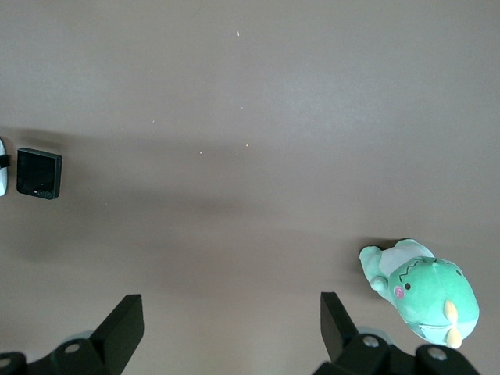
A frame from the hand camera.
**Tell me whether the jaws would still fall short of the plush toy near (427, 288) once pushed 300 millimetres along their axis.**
No.

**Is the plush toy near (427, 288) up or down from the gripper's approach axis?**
Down.

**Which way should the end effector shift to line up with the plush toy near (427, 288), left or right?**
right

